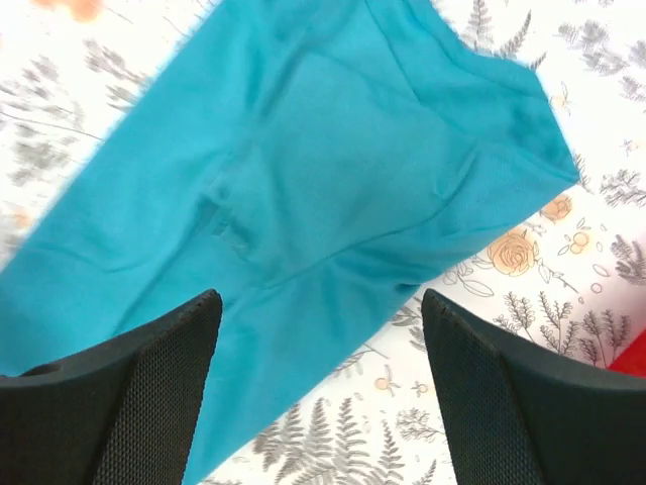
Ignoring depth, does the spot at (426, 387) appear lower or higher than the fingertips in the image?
lower

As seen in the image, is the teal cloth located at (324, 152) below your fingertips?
no

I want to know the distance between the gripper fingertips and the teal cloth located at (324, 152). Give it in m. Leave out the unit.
0.144

